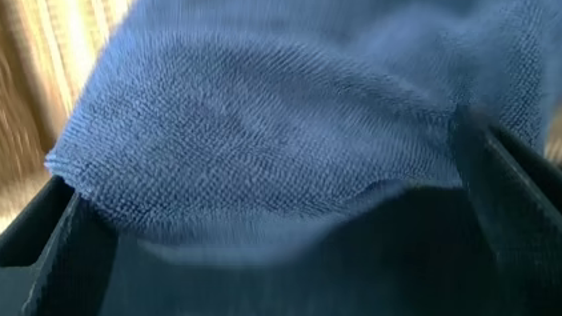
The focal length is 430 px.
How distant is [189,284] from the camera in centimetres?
26.9

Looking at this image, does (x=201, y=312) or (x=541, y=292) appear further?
(x=201, y=312)

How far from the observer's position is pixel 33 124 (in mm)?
247

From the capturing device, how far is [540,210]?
0.272ft

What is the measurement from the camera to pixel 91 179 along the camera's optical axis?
0.09 metres

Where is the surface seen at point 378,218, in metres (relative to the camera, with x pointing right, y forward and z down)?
(0.053, 0.242, 0.033)

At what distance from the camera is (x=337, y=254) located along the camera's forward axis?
25.1 centimetres

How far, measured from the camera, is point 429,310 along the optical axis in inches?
9.86

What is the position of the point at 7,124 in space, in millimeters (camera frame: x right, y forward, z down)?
(-151, 228, -18)

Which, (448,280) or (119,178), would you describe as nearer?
(119,178)

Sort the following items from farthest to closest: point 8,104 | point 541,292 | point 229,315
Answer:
point 229,315 → point 8,104 → point 541,292

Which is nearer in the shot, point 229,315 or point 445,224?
point 445,224

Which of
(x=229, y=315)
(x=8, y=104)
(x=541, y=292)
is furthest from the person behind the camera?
(x=229, y=315)

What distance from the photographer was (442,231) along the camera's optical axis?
0.782 feet

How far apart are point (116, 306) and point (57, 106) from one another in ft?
0.44

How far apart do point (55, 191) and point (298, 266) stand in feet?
0.61

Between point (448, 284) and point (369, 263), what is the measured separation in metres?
0.04

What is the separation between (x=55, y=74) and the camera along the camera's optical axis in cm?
23.6

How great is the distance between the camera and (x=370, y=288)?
254mm

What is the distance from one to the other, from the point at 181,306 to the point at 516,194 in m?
0.23

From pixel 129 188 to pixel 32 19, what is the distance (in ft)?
0.64

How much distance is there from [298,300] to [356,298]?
0.111ft

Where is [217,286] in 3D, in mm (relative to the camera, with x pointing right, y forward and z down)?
(-39, 267, 79)
